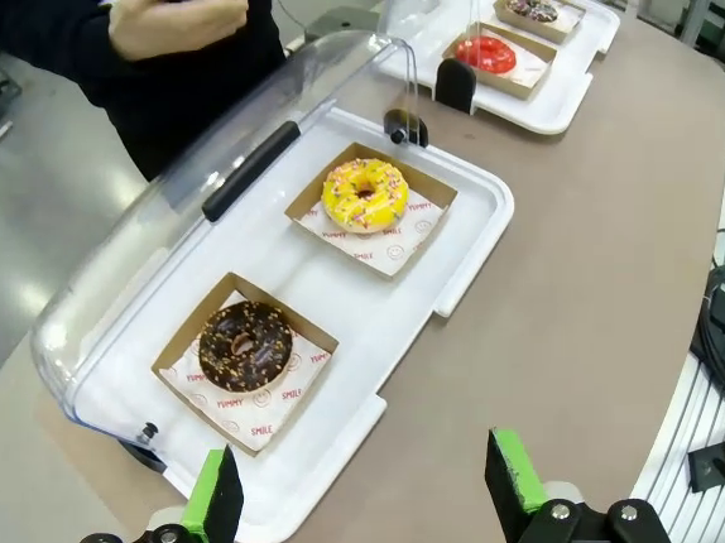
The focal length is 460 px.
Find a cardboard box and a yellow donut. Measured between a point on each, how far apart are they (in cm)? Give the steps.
Cardboard box: pixel (385, 251), depth ≈ 48.1 cm
Yellow donut: pixel (364, 190), depth ≈ 50.6 cm
Gap across the image ≈ 7.7 cm
Depth gap = 50.6 - 48.1 = 2.5 cm
Total distance = √(gap across the image² + depth gap²) = √(7.7² + 2.5²) = 8.1 cm
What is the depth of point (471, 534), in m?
0.36
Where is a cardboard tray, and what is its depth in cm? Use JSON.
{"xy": [231, 283], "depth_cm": 46.2}
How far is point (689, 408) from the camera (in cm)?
51.4
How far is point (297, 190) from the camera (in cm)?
52.5
